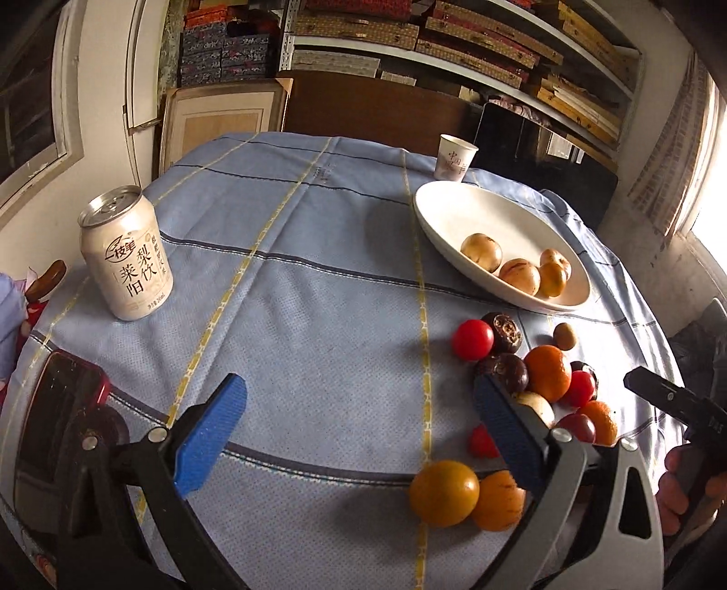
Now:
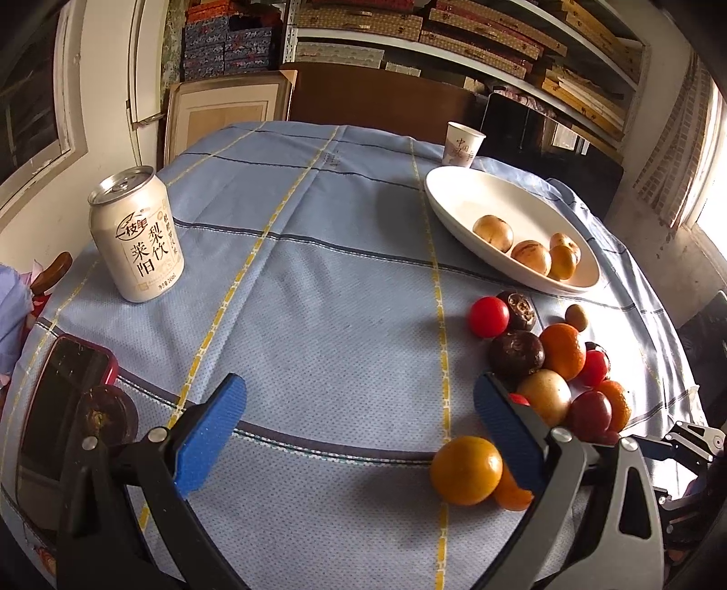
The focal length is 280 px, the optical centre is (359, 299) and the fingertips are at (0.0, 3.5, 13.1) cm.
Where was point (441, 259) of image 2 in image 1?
[429, 279]
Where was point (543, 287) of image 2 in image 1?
[531, 306]
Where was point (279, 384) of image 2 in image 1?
[264, 406]
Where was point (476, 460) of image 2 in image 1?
[454, 484]
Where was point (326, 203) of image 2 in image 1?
[315, 220]
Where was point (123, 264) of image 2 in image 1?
[113, 284]
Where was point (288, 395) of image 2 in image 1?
[272, 417]
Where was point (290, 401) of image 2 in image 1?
[274, 423]
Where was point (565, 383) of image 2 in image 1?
[548, 405]
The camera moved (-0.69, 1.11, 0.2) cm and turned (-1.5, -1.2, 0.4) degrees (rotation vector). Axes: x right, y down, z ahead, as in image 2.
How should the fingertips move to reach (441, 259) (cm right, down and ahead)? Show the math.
Match in image 1: (429, 279)
Lens distortion: small
Corrected for the turn = (429, 279) rotated by (1.5, 1.2, -0.4) degrees = (435, 271)
Parallax in y = 271 - 259 = 12 px
Pixels from centre = 271 - 299 = -28 px
Depth = (focal length * move down - pixels from centre * move ahead) / parallax = (280 * 1.11 - (-28) * 0.2) / 12 = (310.8 - (-5.6)) / 12 = 316.4 / 12 = 26.4 cm
Right of the camera ~ 8.1 cm
Down from the camera ~ -3.9 cm
Offset = (right, down, depth) - fingertips = (8.1, -3.9, 26.4) - (0.0, 3.5, 13.1) = (8.1, -7.4, 13.3) cm
Between the fingers? no
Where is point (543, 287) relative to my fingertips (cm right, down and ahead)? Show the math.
Match in image 1: (531, 306)
Lens distortion: too large to triangulate
Depth ~ 22.0 cm
Right of the camera ~ 17.2 cm
Down from the camera ~ -1.1 cm
Offset = (right, down, depth) - fingertips = (17.2, -1.1, 22.0) - (0.0, 3.5, 13.1) = (17.2, -4.6, 8.9) cm
Between the fingers? no
